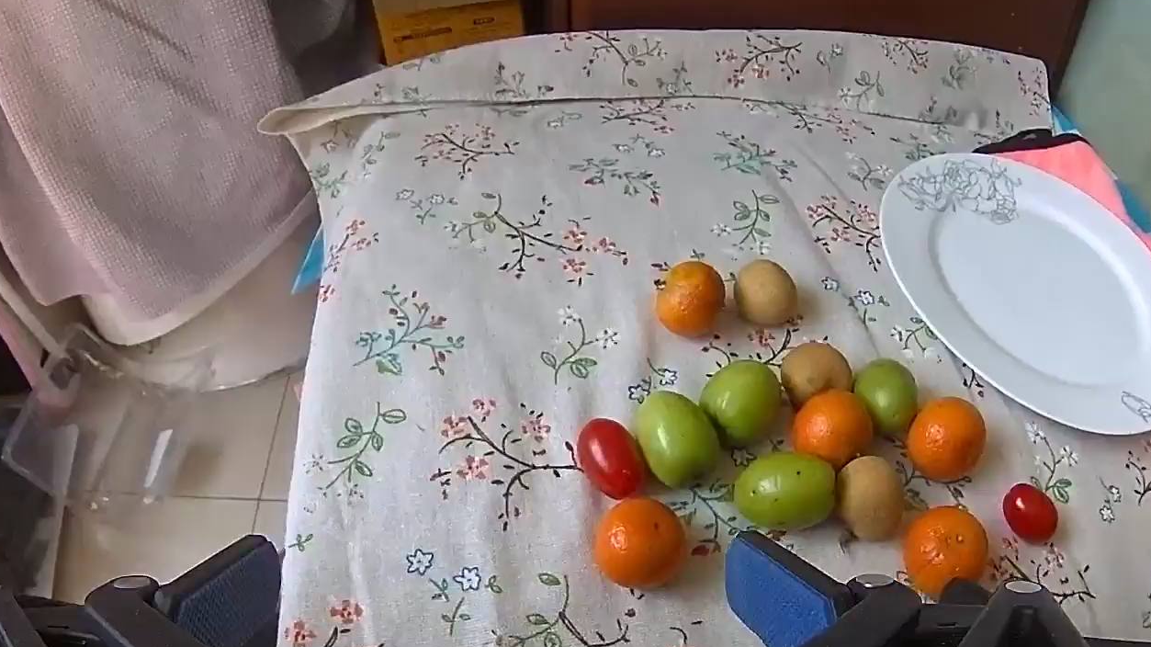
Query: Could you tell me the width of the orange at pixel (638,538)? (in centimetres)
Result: Approximately 2.9 cm
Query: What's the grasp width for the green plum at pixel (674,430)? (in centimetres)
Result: Approximately 2.6 cm
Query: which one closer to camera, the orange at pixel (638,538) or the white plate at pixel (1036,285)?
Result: The orange
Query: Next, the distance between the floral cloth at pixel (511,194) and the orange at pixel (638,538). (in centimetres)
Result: Approximately 20.4 cm
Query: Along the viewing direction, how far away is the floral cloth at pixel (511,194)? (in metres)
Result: Approximately 0.345 m
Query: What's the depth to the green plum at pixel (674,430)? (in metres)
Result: Approximately 0.228 m
